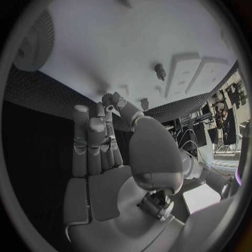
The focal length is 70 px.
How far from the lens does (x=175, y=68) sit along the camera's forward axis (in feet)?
0.26

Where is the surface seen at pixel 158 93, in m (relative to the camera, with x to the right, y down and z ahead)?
(0.086, -0.064, 0.155)

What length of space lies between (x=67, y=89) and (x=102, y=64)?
74 millimetres

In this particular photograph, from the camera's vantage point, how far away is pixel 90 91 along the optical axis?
116 millimetres

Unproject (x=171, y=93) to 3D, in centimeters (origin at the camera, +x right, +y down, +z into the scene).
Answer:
(12.1, -6.4, 14.6)

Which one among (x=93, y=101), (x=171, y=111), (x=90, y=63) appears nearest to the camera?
(x=90, y=63)

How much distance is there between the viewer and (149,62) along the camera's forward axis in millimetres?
80

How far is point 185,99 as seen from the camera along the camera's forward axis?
201 millimetres

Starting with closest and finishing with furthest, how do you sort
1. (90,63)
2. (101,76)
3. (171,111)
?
(90,63) < (101,76) < (171,111)

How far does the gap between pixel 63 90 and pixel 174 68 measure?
18.9 cm

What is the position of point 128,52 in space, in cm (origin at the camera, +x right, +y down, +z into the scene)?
(0.5, -6.9, 6.7)

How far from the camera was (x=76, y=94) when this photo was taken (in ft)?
0.38

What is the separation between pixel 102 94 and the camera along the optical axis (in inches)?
5.17

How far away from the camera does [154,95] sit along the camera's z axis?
0.16 m

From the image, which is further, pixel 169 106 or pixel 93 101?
pixel 169 106

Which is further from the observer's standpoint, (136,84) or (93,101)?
(93,101)

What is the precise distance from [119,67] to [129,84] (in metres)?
0.04

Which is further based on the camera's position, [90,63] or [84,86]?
[84,86]

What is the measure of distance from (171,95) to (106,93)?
159mm

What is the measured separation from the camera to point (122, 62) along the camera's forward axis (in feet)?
0.26

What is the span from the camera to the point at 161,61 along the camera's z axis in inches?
3.03

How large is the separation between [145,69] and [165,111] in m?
0.27

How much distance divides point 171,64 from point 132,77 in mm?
66
